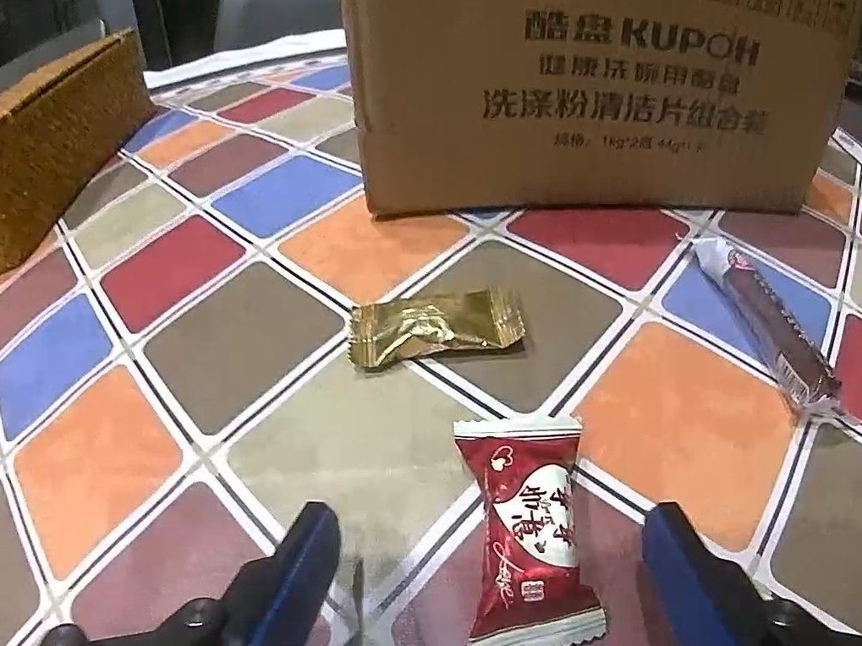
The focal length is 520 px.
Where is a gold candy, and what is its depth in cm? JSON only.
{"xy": [391, 331], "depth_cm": 17.3}
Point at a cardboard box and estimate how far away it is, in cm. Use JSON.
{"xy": [550, 41], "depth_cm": 16.8}
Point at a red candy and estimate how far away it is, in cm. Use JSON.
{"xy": [536, 606], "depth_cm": 11.0}
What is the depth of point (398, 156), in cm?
20.2
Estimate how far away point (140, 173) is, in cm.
28.5
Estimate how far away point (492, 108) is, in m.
0.189
